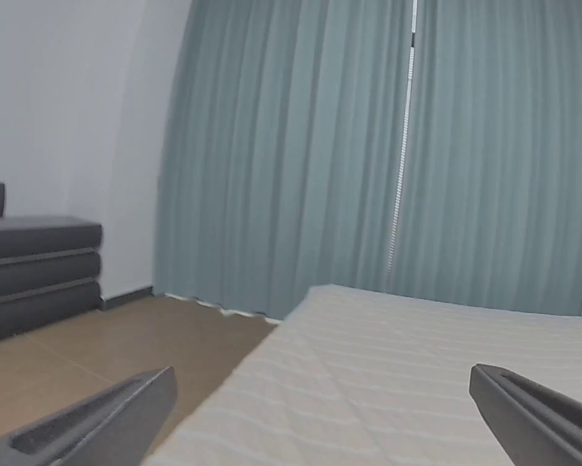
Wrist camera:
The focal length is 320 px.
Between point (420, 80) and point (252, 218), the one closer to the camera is point (420, 80).
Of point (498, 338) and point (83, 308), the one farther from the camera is point (83, 308).
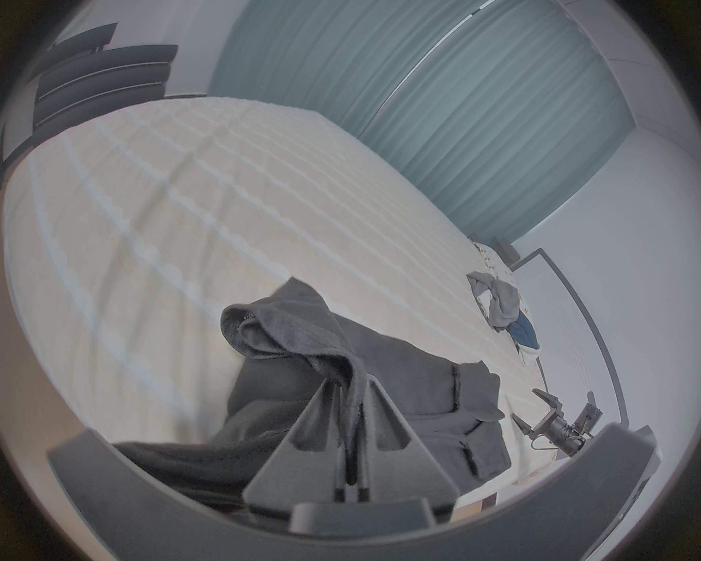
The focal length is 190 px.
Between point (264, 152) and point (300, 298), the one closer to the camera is point (300, 298).
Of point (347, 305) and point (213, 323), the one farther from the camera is point (347, 305).
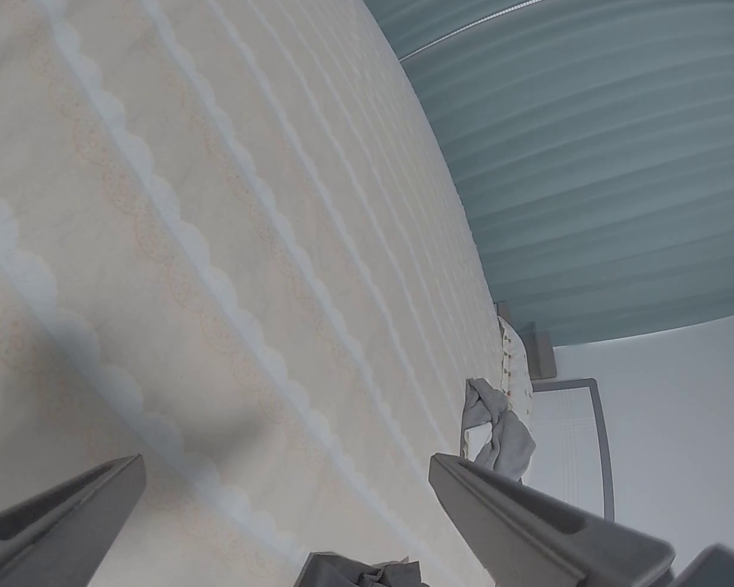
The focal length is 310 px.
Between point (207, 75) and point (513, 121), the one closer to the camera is point (207, 75).
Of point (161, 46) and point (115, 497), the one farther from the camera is point (161, 46).
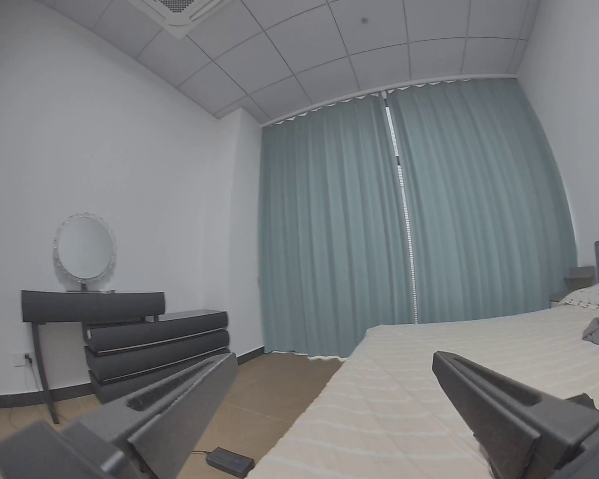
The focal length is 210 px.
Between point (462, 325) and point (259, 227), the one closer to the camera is point (462, 325).
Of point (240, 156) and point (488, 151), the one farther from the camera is point (240, 156).
